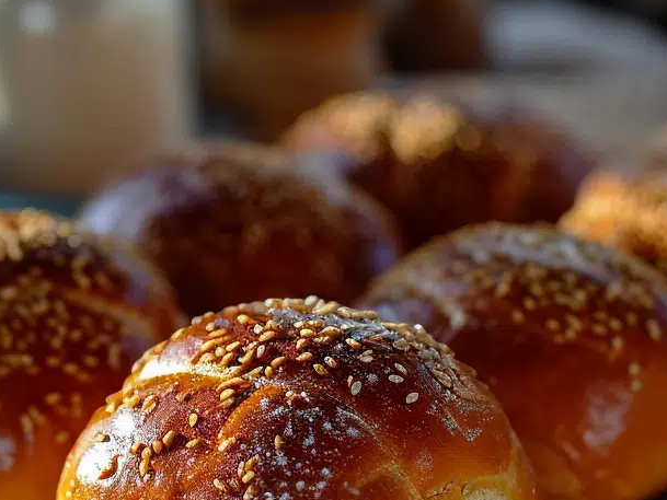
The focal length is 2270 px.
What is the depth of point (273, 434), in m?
0.460
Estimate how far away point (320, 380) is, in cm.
46.9
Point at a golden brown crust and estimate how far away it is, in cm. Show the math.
Location: (297, 495)
Edges: (62, 495), (536, 499)
Span in pixels = sqrt((536 - 62)^2 + (499 - 495)^2) = 474 px
Physical span: about 9.7 cm
Depth = focal length * physical span / span in pixels = 2270 * 9.7 / 474 = 46.5 cm
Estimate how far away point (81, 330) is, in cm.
52.7
